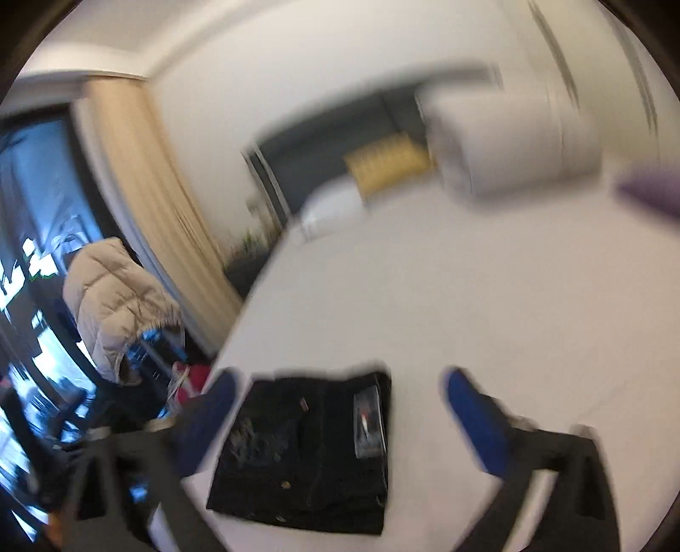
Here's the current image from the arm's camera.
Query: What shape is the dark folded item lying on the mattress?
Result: It is roughly square.
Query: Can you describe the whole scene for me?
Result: This is a bedroom with a large white bed that has a grey headboard, a yellow pillow and a thick rolled-up white duvet. A dark folded cloth item lies near the front, between two gripper fingers with blue tips. On the left are a window, a beige curtain and a puffy beige jacket.
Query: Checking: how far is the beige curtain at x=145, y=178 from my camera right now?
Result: I'd estimate 1176 millimetres.
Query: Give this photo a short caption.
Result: Folded dark garment on a white bed
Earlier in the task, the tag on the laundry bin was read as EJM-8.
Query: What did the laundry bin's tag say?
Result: EJM-8
